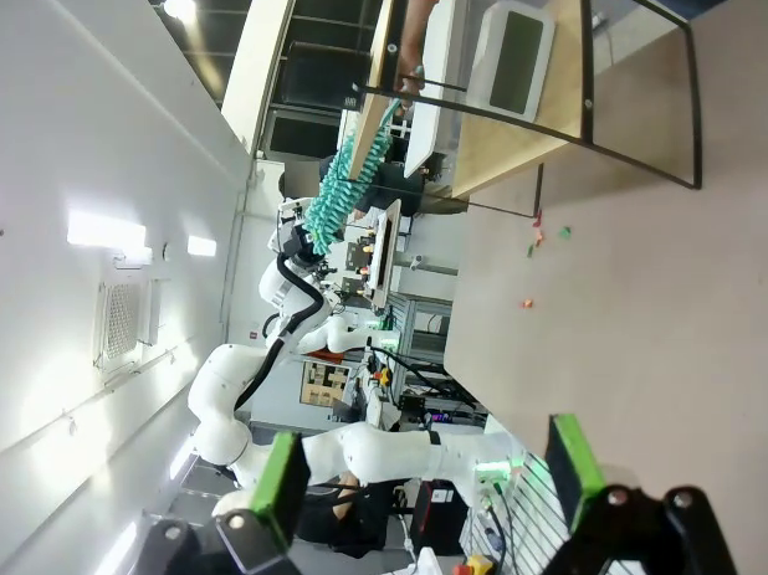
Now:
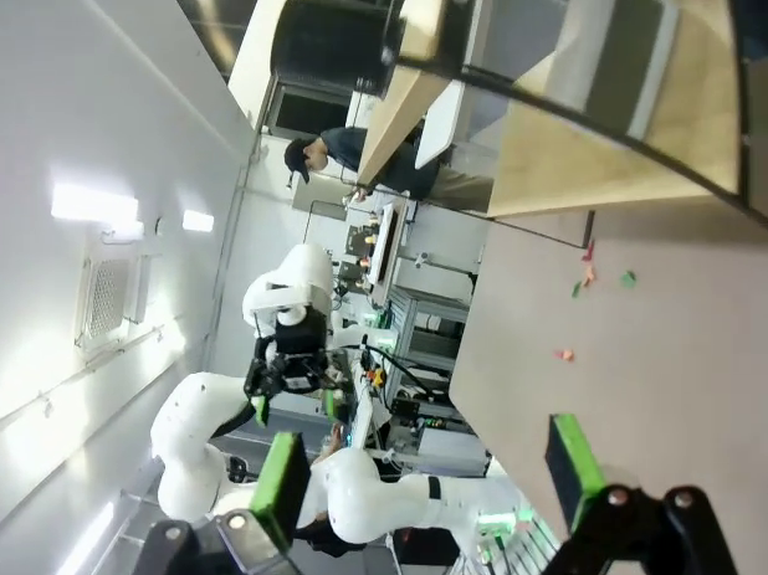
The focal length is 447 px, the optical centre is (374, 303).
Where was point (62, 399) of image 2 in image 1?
[85, 418]
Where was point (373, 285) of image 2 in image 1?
[373, 289]
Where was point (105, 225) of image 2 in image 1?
[116, 251]
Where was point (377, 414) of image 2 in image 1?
[386, 415]
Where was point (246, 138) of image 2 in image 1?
[242, 163]
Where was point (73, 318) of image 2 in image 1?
[91, 340]
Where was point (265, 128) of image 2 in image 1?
[260, 153]
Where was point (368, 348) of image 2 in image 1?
[373, 349]
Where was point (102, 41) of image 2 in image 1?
[104, 77]
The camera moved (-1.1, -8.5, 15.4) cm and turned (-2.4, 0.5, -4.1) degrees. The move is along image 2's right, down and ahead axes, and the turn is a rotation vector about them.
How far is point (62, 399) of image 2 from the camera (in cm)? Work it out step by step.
Same point in image 1: (85, 418)
Lens distortion: too large to triangulate
Depth ≈ 215.3 cm
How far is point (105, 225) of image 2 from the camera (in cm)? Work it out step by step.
Same point in image 1: (116, 251)
Lens distortion: too large to triangulate
Depth ≈ 242.2 cm
